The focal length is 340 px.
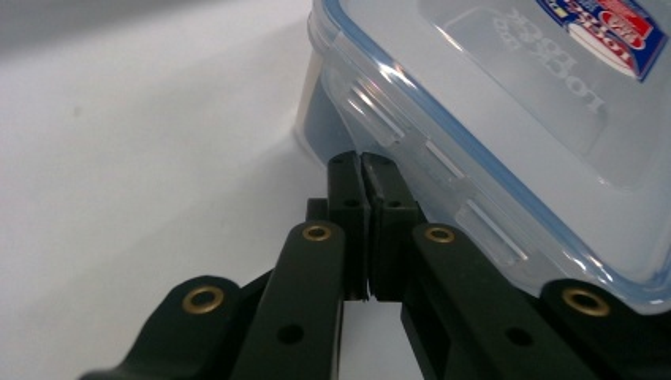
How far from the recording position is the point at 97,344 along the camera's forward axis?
0.332 ft

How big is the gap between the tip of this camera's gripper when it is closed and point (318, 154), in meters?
0.044

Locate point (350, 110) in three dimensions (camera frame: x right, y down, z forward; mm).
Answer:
(4, -24, 101)

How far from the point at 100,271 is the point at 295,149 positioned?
8.3cm

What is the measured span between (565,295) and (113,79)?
0.166 metres

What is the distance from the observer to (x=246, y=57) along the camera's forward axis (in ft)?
0.536

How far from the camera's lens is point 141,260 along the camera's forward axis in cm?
11.4

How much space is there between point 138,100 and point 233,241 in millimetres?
71

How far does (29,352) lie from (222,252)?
58mm

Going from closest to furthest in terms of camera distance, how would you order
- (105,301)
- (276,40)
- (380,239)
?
1. (380,239)
2. (105,301)
3. (276,40)

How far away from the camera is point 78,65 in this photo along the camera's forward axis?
138 millimetres

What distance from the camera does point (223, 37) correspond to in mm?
165

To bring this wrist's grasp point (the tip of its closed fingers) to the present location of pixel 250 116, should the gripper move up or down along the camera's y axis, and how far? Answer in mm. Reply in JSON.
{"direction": "up", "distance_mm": 34}

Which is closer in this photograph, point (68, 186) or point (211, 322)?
point (211, 322)

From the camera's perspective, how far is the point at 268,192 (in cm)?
13.7

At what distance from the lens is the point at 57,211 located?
11.3cm

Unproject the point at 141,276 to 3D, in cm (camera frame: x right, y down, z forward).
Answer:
(-6.4, 2.8, 11.2)

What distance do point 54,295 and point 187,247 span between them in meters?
0.039

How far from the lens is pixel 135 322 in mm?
106

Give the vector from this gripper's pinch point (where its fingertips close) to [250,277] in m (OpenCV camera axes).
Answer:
(-0.040, 0.029, 0.010)

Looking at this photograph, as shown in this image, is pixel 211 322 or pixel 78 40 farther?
pixel 78 40

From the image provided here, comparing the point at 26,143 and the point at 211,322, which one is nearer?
the point at 211,322

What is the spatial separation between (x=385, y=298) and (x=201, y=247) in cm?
7.0

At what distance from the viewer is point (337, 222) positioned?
0.083 metres

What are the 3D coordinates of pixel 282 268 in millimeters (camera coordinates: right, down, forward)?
(-10, 15, 65)

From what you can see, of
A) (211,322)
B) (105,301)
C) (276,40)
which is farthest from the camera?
(276,40)

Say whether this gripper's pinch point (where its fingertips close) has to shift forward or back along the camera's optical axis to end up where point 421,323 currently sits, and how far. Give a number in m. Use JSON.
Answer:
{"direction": "back", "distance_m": 0.037}
